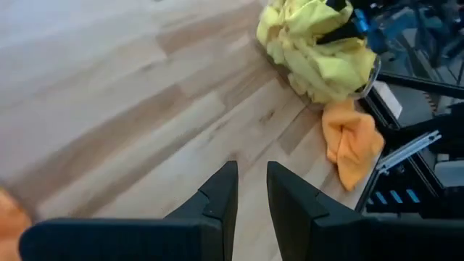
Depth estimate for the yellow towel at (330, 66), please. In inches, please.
16.3 inches.

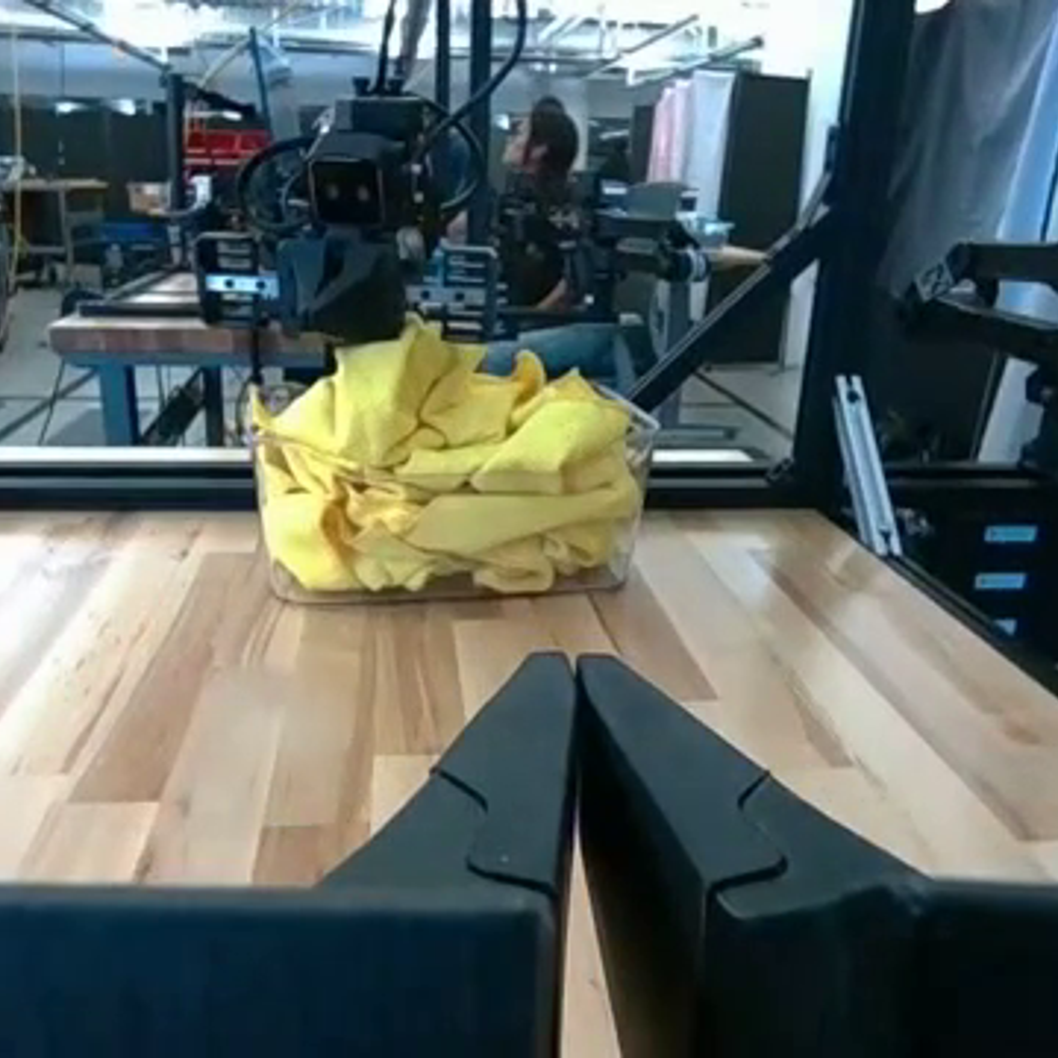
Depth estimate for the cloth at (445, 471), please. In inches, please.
22.0 inches.

